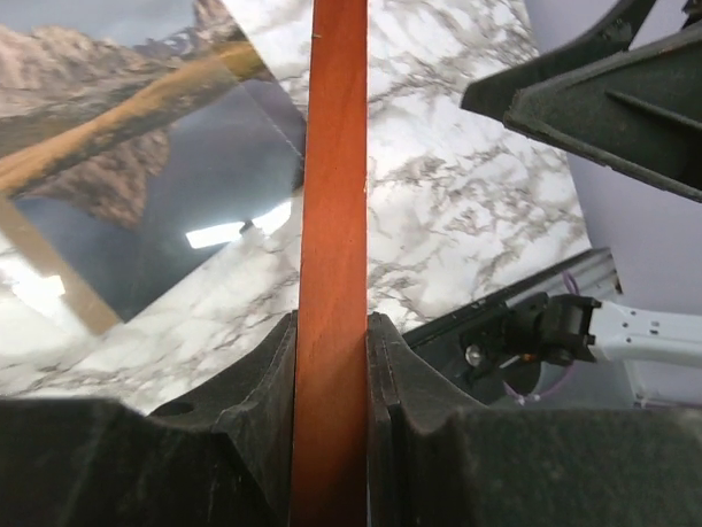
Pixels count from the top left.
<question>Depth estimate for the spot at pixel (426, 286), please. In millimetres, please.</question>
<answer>613 millimeters.</answer>
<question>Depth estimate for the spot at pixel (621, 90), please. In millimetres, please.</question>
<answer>170 millimeters.</answer>
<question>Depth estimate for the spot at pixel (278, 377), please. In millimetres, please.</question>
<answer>94 millimeters.</answer>
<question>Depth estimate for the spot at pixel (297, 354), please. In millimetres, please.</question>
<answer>120 millimeters.</answer>
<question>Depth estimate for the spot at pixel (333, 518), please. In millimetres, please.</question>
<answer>110 millimeters.</answer>
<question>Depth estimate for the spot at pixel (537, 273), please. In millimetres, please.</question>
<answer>730 millimeters.</answer>
